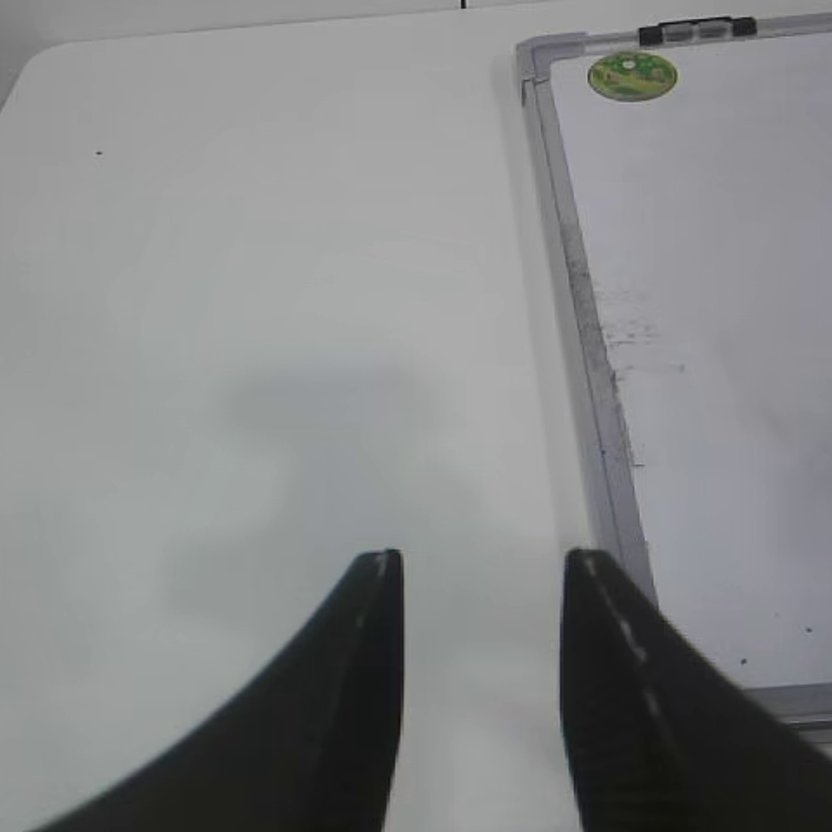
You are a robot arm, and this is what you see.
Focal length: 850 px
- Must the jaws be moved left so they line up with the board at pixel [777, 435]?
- no
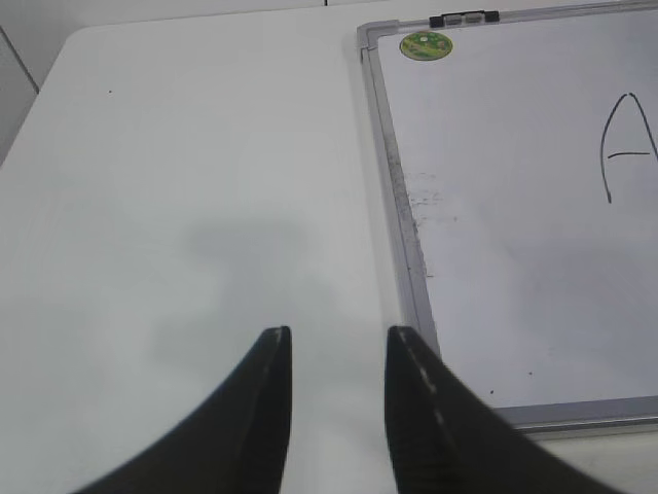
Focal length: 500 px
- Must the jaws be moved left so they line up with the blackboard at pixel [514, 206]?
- no
